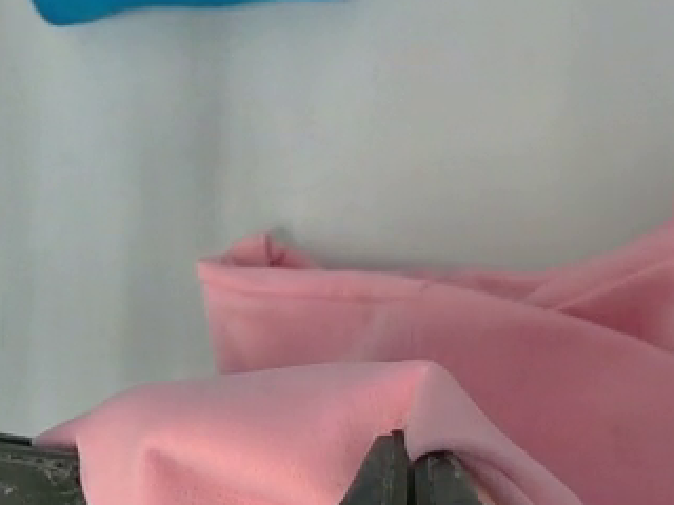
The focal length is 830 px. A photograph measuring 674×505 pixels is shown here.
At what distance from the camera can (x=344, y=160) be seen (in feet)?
0.994

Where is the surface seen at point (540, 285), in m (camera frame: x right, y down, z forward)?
(0.058, 0.009, 0.232)

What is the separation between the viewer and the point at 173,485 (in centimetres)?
18.6

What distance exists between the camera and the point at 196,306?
1.194ft

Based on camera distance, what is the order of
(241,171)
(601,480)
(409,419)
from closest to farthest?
(409,419), (601,480), (241,171)

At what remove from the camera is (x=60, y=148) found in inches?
18.06

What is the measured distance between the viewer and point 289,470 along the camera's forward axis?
0.524ft

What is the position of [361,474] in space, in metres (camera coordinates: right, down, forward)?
(0.003, 0.032, 0.116)

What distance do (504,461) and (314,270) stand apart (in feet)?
0.577

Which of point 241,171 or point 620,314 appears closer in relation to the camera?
point 620,314

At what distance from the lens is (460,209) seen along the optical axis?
0.865 feet

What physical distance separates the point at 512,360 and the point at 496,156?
0.222ft

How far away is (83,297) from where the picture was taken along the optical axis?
17.20 inches

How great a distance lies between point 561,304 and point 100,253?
0.273 metres

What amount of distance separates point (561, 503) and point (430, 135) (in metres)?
0.157

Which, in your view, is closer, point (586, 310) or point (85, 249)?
point (586, 310)

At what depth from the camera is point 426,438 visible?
0.133 metres

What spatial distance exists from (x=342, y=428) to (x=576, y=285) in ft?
0.296

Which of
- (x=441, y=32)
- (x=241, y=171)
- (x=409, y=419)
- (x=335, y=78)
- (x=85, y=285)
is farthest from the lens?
(x=85, y=285)

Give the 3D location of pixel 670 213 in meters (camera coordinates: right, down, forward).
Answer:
(0.088, -0.010, 0.213)

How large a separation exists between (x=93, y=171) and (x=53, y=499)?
22.7 centimetres

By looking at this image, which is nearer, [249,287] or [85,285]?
[249,287]

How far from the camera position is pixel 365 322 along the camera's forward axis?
0.263m
